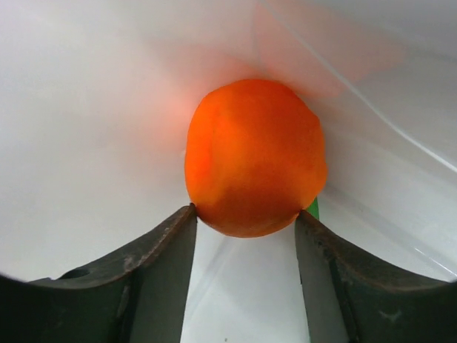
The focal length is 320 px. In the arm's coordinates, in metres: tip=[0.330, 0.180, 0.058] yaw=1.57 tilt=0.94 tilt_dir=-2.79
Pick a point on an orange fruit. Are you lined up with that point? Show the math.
Orange fruit: at (255, 165)
Spot straight below the gripper: (244, 218)
Error right in the picture ≈ 0.011 m
Error up in the picture ≈ 0.024 m
Picture right, in the arm's axes = (cos(yaw), sin(yaw)) = (cos(1.57), sin(1.57)) = (0.001, 1.000)
Picture up, in the arm's axes = (-sin(yaw), cos(yaw)) = (-1.000, 0.001)
Move = error right * picture right + error up * picture up = 0.011 * (0.001, 1.000) + 0.024 * (-1.000, 0.001) = (-0.024, 0.011) m
Goal = tip + move = (0.330, 0.180) + (-0.024, 0.011) = (0.306, 0.191) m
Length of the move = sqrt((-0.024)^2 + 0.011^2) = 0.026 m
Lined up (within 0.02 m)? 0.026 >= 0.02, so no
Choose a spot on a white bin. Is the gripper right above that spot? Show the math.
White bin: at (428, 75)
Spot straight below the gripper: (244, 218)
Error right in the picture ≈ 0.077 m
Error up in the picture ≈ 0.067 m
Picture right, in the arm's axes = (cos(yaw), sin(yaw)) = (cos(1.57), sin(1.57)) = (0.001, 1.000)
Picture up, in the arm's axes = (-sin(yaw), cos(yaw)) = (-1.000, 0.001)
Move = error right * picture right + error up * picture up = 0.077 * (0.001, 1.000) + 0.067 * (-1.000, 0.001) = (-0.067, 0.077) m
Goal = tip + move = (0.330, 0.180) + (-0.067, 0.077) = (0.263, 0.257) m
Length of the move = sqrt((-0.067)^2 + 0.077^2) = 0.102 m
Lined up (within 0.02 m)? 0.102 >= 0.02, so no
